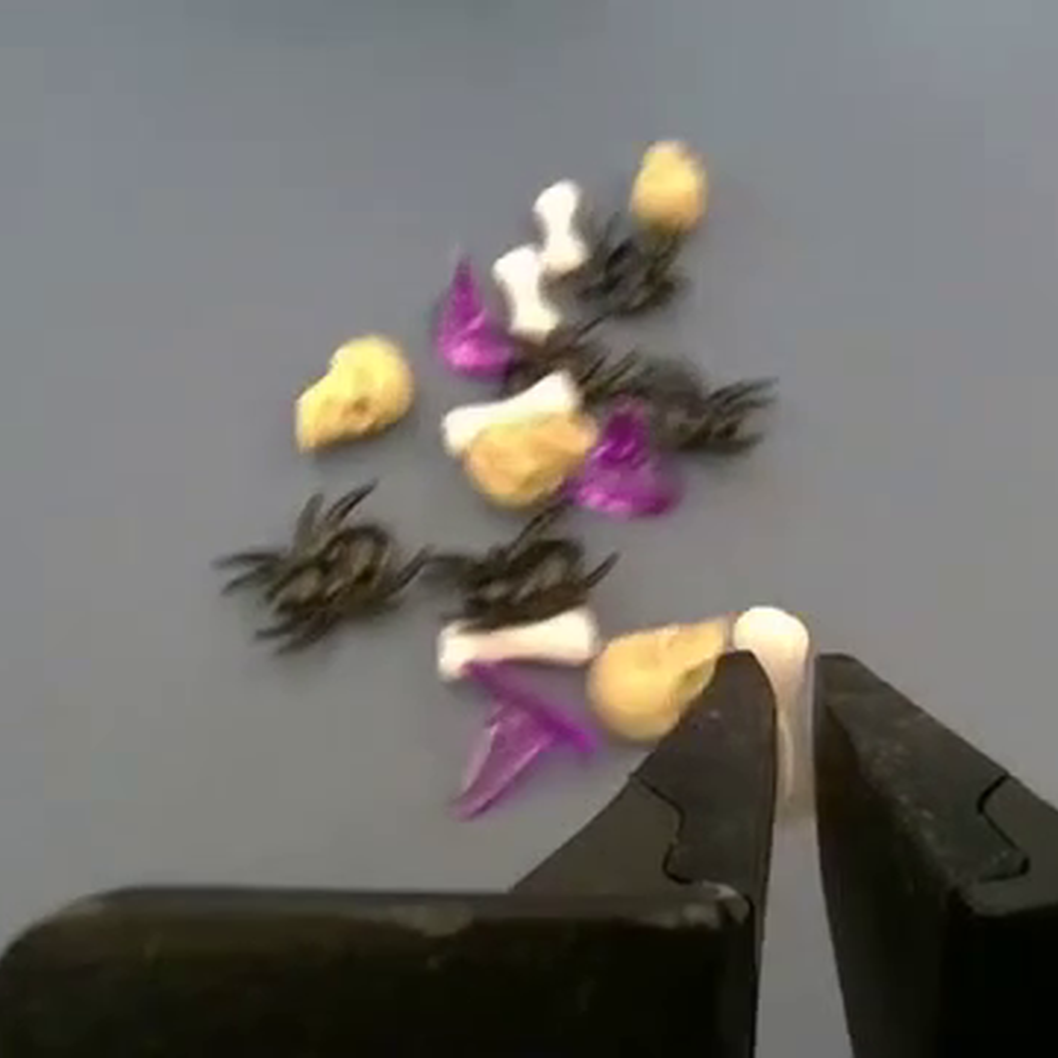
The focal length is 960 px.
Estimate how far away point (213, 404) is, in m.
0.181
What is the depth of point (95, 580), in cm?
15.9
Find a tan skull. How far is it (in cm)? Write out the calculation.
Location: (650, 677)
Endpoints: (604, 725), (693, 623)
Span in pixels = sqrt((693 - 604)**2 + (725 - 623)**2) = 135 px
Actual span ~ 2.1 cm
Depth = focal length * actual span / span in pixels = 960 * 2.1 / 135 = 14.9 cm
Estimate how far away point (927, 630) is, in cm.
16.6
